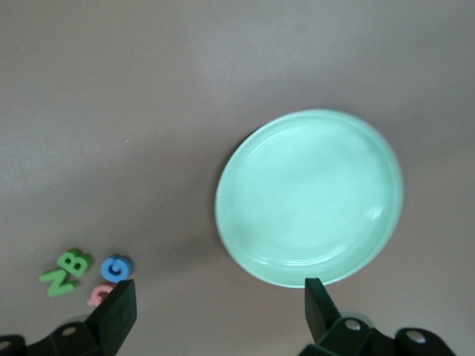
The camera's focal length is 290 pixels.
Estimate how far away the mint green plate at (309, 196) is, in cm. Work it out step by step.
True size ≈ 20.1 cm
Opposite edges: (215, 199), (403, 199)
Apparent size = 403 - 215 = 188 px
Depth = focal length × true size / apparent size = 290 × 20.1 / 188 = 31.0 cm
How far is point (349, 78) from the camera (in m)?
0.300
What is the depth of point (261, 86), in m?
0.298
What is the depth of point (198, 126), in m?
0.304
